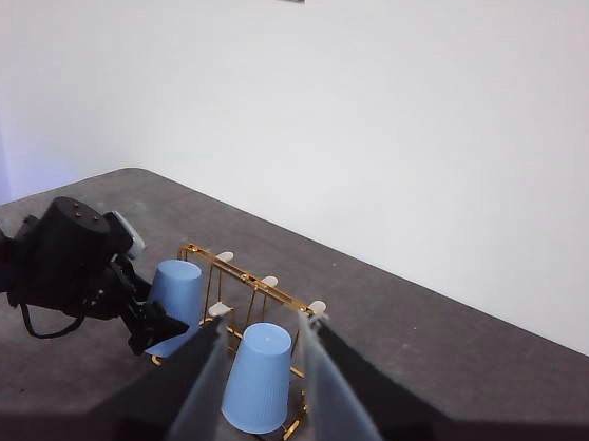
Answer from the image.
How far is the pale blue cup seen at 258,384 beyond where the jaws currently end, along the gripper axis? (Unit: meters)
Something like 0.331 meters.
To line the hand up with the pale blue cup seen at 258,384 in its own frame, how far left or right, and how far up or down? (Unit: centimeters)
Go 1.6 centimeters left and 27.7 centimeters down.
